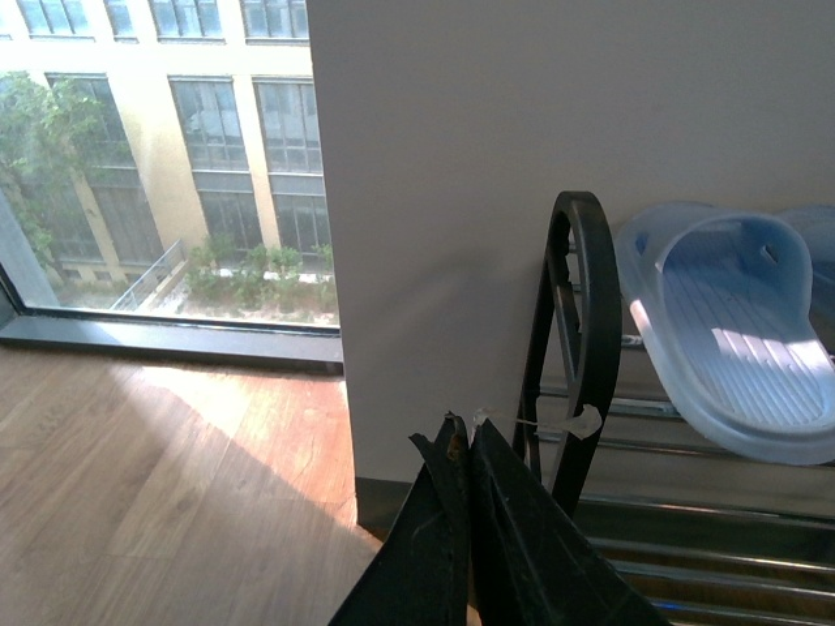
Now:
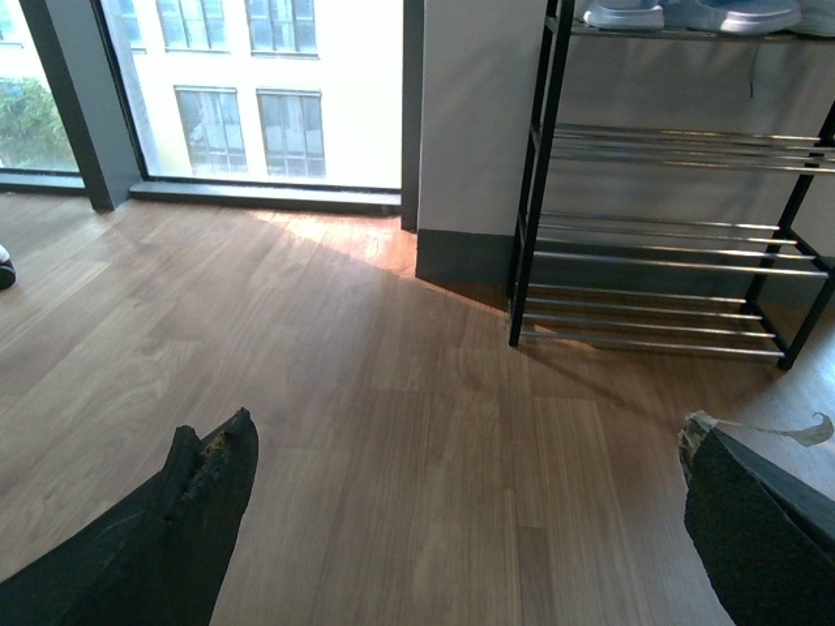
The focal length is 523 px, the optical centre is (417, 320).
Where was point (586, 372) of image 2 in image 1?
hidden
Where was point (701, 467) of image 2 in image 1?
on the gripper
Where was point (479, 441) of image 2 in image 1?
hidden
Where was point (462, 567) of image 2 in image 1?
out of view
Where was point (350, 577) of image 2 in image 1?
out of view
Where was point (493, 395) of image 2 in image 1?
hidden
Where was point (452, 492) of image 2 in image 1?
hidden
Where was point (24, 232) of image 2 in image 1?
out of view
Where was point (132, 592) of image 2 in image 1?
on the gripper
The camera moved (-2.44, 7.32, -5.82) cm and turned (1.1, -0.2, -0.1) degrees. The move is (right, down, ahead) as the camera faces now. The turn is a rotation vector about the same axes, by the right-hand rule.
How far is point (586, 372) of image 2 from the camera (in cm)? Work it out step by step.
In image 1: hidden, so can't triangulate
Depth ≈ 90.8 cm
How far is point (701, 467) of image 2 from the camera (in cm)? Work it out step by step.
In image 1: it moves with the camera, so can't triangulate
Depth ≈ 8.9 cm
